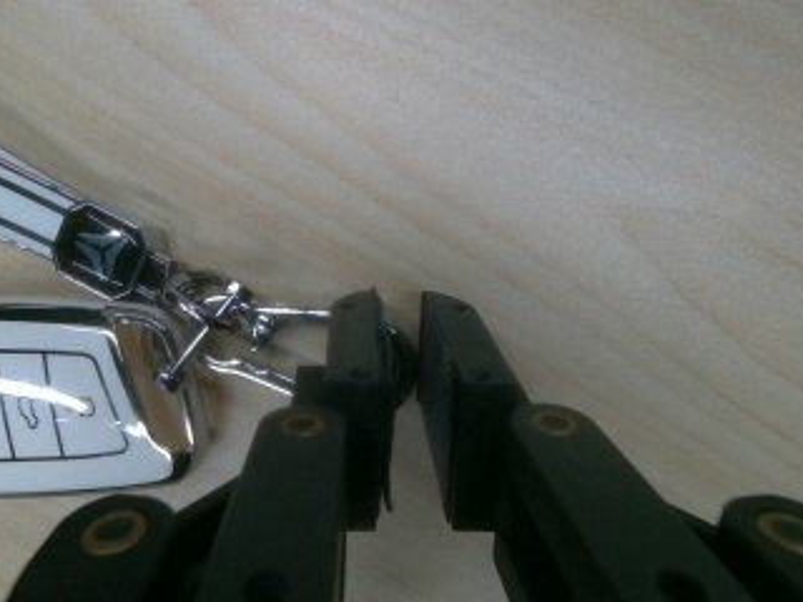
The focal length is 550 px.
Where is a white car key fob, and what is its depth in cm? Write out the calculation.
Position in the image: (26, 407)
Edges: (31, 303), (36, 493)
Apparent span = √((36 - 31)² + (493 - 303)²) = 190 px
Real span ≈ 3.7 cm
Depth = focal length × real span / apparent span = 550 × 3.7 / 190 = 10.7 cm
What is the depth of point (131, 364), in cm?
10.2
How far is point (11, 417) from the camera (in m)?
0.10
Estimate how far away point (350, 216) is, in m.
0.11
